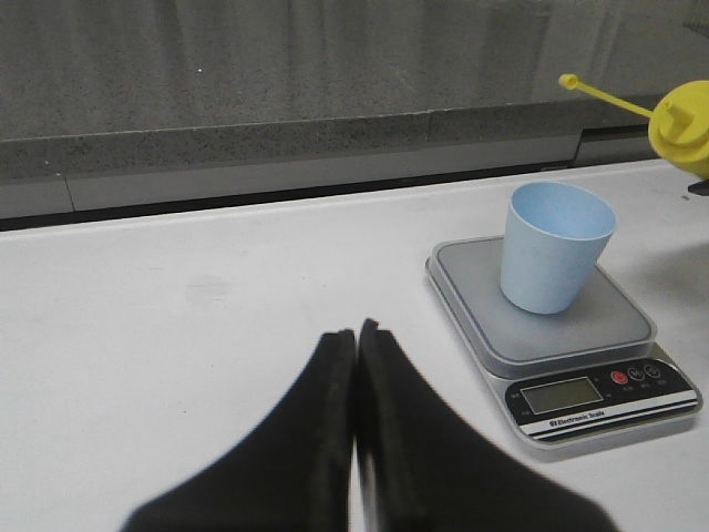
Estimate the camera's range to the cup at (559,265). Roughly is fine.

38 cm

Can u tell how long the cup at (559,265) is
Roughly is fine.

10 cm

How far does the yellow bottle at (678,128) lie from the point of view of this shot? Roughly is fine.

39 cm

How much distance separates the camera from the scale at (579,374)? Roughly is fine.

40 cm

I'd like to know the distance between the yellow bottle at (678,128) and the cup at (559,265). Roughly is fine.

13 cm

